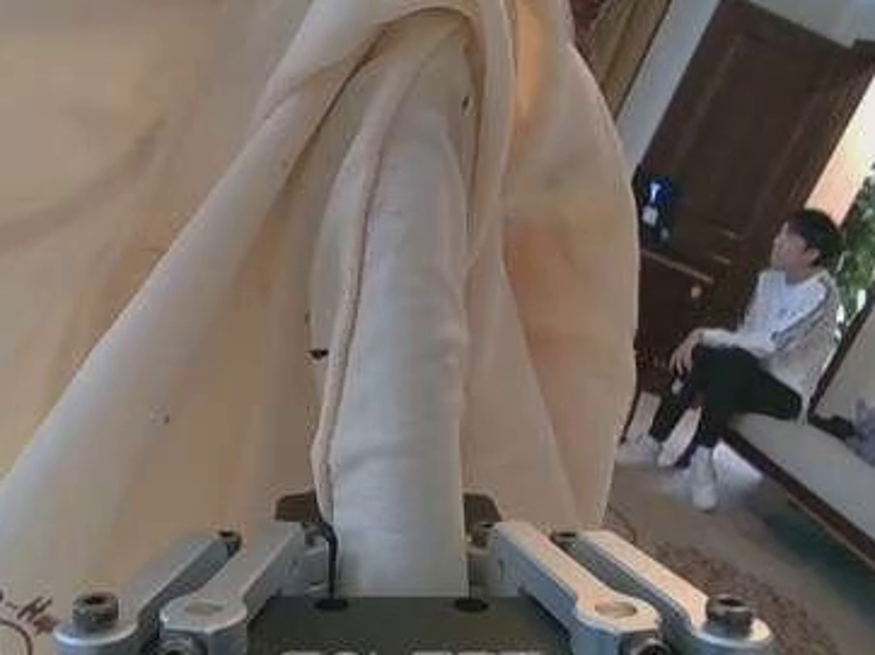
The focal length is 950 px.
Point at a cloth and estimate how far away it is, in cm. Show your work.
Position in the image: (786, 327)
Opposite edges: (761, 359), (818, 272)
Apparent span = sqrt((818 - 761)**2 + (359 - 272)**2) = 104 px
Real span ~ 41.3 cm
Depth = focal length * real span / apparent span = 950 * 41.3 / 104 = 377.3 cm
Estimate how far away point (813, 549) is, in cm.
353.4
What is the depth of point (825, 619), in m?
2.944
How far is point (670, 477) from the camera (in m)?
3.684
